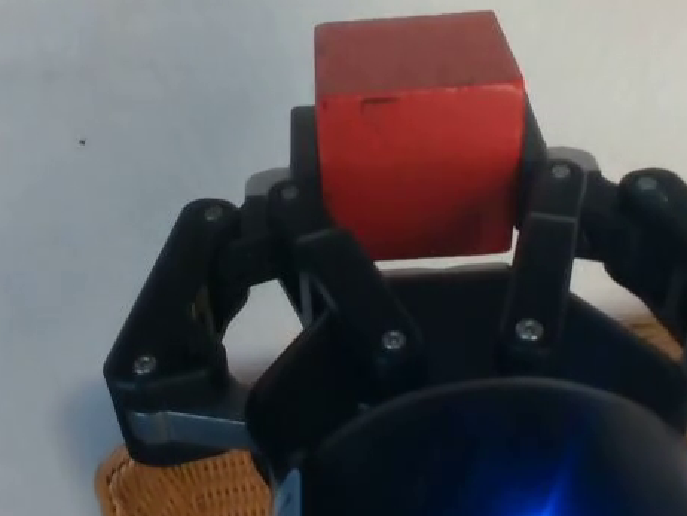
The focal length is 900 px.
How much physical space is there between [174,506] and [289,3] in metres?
0.31

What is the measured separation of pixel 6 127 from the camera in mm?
407

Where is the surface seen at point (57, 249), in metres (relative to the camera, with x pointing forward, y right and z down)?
(0.449, -0.144, -0.004)

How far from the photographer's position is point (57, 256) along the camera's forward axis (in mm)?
452

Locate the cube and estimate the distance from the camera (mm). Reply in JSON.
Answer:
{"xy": [418, 136], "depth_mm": 183}

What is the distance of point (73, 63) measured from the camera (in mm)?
391

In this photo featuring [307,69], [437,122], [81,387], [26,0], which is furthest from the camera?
[81,387]

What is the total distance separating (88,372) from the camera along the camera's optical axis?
501mm

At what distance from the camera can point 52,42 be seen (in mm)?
385

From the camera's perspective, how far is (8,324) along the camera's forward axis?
1.563ft

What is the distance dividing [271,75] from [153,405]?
0.27m

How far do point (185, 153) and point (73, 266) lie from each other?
0.09 m

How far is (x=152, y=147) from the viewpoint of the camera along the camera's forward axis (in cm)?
41.8

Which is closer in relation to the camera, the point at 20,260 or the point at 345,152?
the point at 345,152

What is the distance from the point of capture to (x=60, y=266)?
45.6 cm

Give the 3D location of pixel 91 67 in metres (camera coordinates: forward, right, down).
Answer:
(0.393, -0.110, -0.083)

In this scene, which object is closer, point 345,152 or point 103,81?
point 345,152

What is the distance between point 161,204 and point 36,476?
21.9 centimetres
